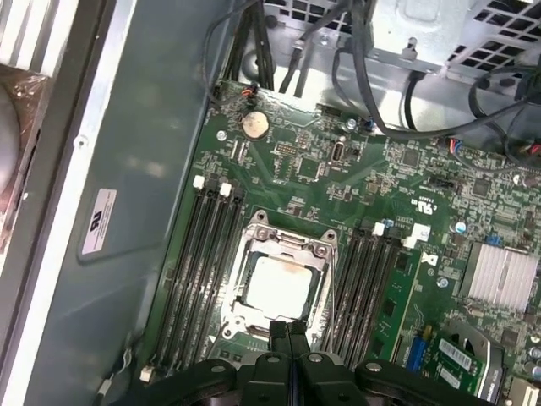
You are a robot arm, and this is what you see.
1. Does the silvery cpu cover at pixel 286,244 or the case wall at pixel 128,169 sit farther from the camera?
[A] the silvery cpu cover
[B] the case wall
[A]
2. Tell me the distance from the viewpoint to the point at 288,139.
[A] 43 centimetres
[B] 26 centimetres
[B]
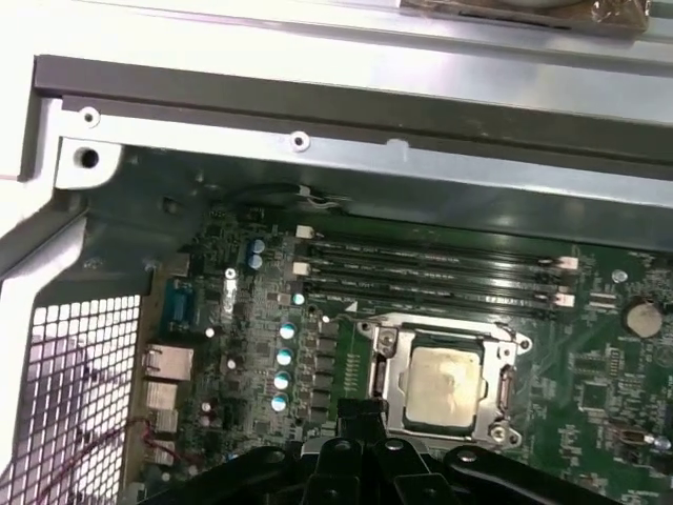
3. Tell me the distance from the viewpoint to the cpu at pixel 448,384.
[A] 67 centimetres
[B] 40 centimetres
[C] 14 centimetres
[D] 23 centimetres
[D]
